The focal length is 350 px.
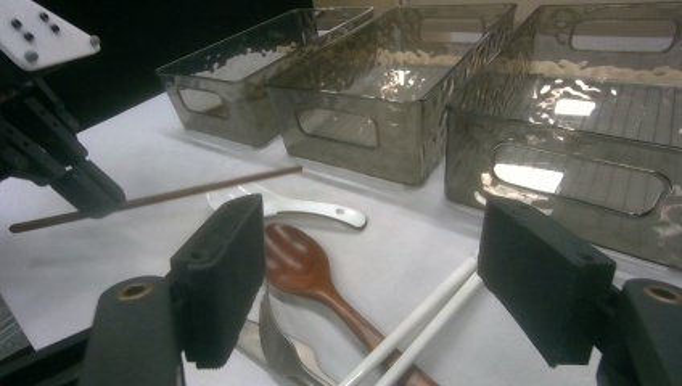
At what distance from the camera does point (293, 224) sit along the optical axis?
0.278m

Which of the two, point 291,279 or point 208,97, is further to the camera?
point 208,97

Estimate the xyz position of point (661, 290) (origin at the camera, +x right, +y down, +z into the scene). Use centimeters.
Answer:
(5.8, 1.8, 6.3)

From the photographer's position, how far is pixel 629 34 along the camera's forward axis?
1.134ft

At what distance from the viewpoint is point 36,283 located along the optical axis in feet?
0.894

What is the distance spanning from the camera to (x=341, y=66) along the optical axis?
0.412m

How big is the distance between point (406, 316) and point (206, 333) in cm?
15.6

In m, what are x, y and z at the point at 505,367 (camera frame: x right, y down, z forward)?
(0.082, 0.087, 0.173)

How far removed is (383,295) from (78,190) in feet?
0.747

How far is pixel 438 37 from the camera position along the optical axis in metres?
0.464

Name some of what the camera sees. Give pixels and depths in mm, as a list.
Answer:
- brown spoon (301, 262): 223 mm

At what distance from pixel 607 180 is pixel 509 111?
0.455 ft

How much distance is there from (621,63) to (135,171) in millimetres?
532

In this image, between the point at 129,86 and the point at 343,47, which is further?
the point at 129,86

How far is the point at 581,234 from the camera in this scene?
0.704 ft

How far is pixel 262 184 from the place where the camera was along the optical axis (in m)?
0.329

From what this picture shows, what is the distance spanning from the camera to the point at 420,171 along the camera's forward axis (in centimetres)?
27.7

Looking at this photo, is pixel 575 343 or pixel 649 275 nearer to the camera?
pixel 575 343
